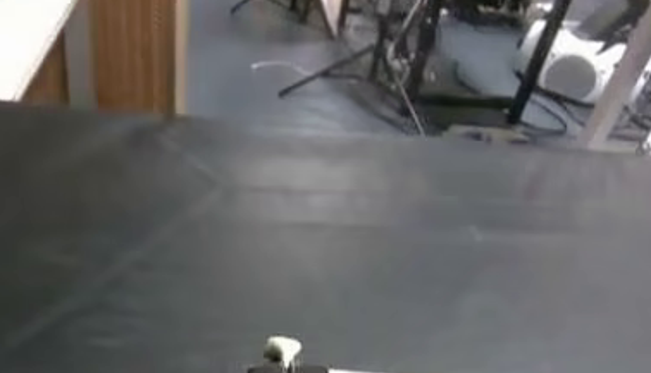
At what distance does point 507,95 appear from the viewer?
2.808 meters

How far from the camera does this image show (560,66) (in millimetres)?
2757

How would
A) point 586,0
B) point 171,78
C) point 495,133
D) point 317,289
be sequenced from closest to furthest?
point 317,289 → point 171,78 → point 495,133 → point 586,0

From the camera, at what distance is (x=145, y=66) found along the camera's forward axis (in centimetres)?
89.8

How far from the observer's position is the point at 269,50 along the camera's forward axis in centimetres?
277.1

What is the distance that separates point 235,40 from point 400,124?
0.996 metres

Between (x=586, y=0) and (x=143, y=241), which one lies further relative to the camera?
(x=586, y=0)

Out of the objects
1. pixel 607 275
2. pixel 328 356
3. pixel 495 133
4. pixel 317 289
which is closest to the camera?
pixel 328 356

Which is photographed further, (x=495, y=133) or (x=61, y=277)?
(x=495, y=133)

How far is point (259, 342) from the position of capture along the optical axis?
25.7cm

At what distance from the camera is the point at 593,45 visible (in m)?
2.677

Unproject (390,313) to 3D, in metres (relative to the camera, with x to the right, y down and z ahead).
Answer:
(0.033, 0.066, 0.291)

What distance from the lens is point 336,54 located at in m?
2.870

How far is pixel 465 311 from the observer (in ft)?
0.998

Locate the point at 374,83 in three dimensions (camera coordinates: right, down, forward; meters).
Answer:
(0.211, -0.456, 2.628)

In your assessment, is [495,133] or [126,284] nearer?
[126,284]

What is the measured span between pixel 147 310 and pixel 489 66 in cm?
306.9

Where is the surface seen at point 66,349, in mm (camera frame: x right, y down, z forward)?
(-113, 71, 231)

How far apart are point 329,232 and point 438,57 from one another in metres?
2.874

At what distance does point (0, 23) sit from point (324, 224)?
0.395 metres

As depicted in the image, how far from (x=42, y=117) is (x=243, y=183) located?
6.03 inches

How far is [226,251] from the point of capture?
305 mm

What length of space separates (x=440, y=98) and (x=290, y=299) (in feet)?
7.558
